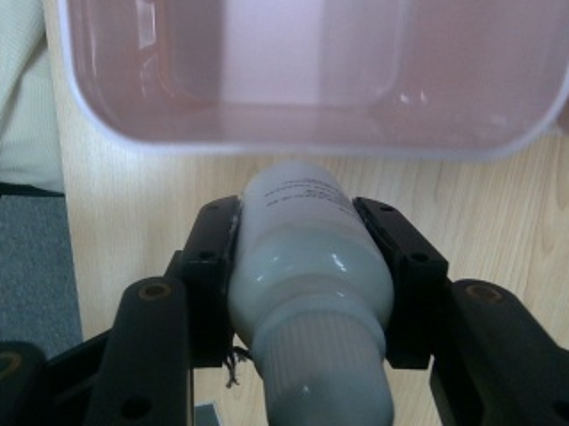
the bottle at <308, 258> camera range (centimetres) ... 7
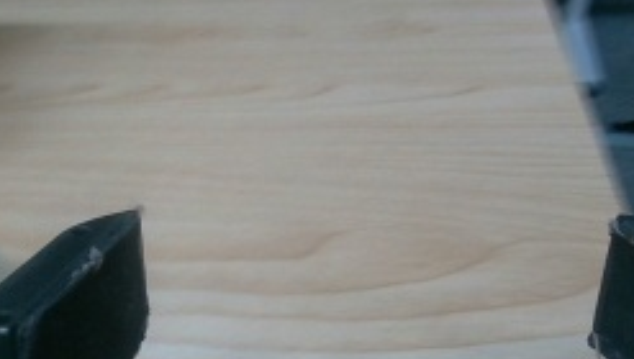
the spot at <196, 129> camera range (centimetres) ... 24
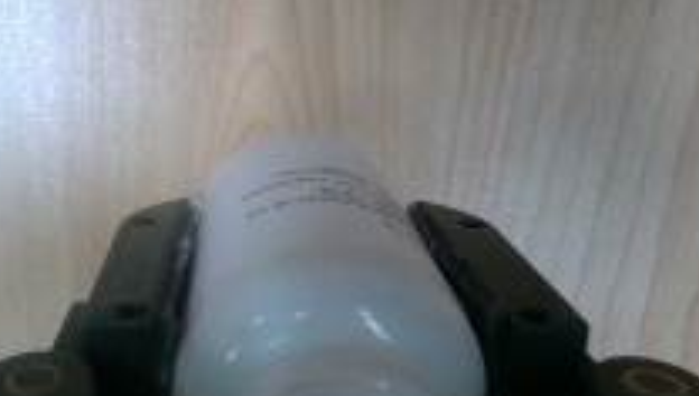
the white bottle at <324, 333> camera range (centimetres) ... 7
